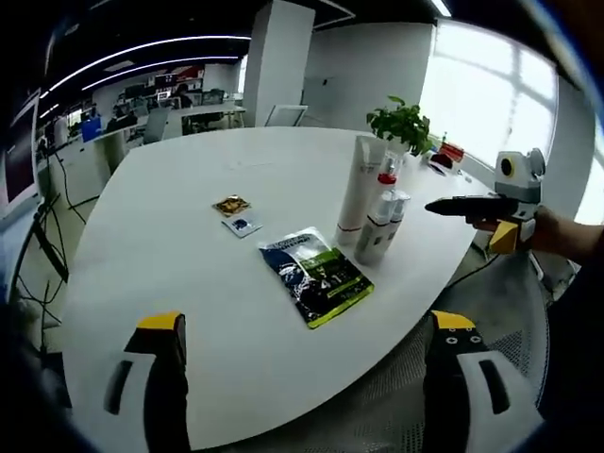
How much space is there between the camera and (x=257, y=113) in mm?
2465

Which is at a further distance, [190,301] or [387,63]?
[387,63]

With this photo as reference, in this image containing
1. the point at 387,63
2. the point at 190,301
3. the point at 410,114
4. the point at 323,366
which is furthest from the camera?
the point at 387,63

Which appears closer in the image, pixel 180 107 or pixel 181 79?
pixel 180 107

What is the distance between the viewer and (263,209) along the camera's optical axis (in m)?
0.400

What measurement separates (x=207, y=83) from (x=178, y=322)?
645.8 centimetres

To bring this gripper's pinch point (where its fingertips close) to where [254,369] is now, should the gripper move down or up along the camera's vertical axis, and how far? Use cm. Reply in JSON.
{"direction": "down", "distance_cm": 10.5}

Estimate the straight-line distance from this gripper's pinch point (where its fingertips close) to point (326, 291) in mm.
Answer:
148

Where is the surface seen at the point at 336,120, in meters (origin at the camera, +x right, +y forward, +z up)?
(0.489, 2.944, 1.738)

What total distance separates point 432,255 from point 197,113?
2.572m

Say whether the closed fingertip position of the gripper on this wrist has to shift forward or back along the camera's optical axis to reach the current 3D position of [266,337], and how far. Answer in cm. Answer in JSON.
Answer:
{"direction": "forward", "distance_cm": 7.9}

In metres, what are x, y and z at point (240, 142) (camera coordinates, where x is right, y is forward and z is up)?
(-0.288, 0.777, 0.362)

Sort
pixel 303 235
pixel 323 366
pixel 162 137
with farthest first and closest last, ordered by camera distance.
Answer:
pixel 162 137 → pixel 303 235 → pixel 323 366

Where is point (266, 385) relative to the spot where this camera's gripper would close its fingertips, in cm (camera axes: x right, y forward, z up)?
(-4.0, 3.3, -11.7)

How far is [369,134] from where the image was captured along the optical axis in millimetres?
1478

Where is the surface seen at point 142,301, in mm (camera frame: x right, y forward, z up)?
(-229, 193, -106)

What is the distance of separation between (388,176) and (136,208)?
1.761ft

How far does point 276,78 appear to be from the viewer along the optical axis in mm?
2269

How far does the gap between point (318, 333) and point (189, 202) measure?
0.372m

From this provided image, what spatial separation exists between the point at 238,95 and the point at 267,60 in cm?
286.0

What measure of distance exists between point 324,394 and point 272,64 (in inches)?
123.34

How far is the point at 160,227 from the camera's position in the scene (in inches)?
12.20

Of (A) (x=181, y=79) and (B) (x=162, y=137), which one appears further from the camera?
(A) (x=181, y=79)

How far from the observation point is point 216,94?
3.109 metres

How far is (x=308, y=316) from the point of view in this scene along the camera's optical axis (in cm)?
23.1

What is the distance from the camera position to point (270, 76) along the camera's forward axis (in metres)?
2.198

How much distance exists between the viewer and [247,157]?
2.075ft
